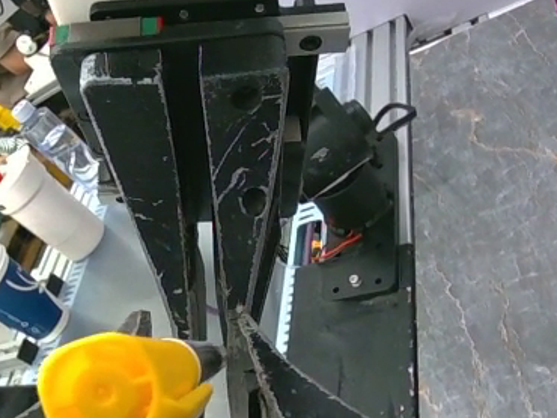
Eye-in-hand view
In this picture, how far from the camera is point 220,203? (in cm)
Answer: 16.8 cm
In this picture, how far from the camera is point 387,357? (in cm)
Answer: 48.2 cm
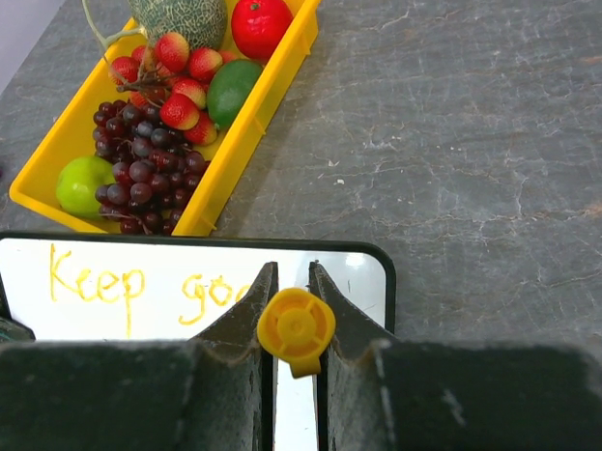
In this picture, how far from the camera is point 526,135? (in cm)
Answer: 36.9 cm
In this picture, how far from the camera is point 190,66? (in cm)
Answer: 42.8 cm
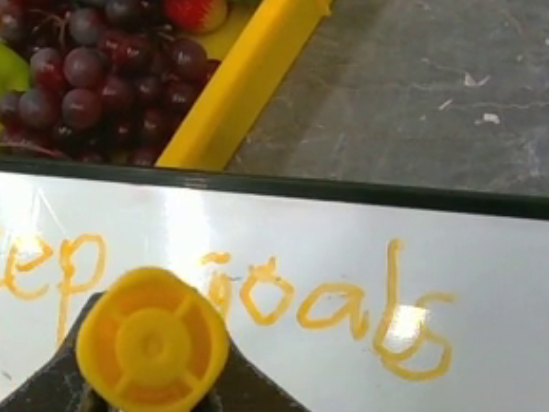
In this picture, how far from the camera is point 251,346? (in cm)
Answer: 23.3 cm
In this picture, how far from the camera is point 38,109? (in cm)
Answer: 36.4 cm
